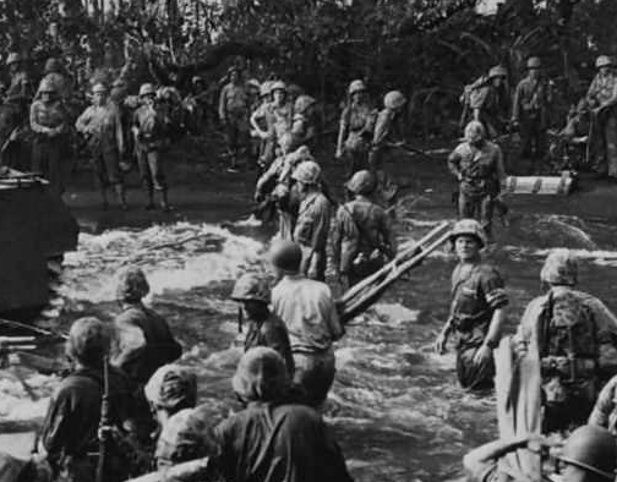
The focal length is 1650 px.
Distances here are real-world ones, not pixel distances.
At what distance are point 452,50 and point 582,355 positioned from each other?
637 inches

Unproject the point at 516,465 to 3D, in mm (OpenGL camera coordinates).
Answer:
(850, -924, -6844)

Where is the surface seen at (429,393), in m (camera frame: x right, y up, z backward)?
(0.94, -1.19, -12.98)

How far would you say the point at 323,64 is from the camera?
2584cm

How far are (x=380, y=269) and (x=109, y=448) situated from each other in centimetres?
604

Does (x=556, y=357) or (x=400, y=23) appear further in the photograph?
(x=400, y=23)

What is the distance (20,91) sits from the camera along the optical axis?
22.3 metres

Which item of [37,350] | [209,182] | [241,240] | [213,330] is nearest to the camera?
[37,350]

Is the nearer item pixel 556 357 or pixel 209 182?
pixel 556 357

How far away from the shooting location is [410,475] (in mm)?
11023

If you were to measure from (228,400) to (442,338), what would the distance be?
167cm

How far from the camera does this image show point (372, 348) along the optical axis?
570 inches

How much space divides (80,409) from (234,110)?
1528 centimetres

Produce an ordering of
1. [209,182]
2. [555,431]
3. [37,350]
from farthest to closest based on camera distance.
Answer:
1. [209,182]
2. [37,350]
3. [555,431]

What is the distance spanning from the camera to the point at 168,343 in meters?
9.98

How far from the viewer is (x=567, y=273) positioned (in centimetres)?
1066

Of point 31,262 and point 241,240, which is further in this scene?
point 241,240

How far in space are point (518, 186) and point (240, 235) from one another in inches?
184

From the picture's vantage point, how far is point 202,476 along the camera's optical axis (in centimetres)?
699

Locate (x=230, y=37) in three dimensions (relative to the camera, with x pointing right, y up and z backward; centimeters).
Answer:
(-122, 317, -2594)

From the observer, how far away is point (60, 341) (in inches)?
512

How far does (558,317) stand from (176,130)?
14601 millimetres

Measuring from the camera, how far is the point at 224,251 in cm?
1817
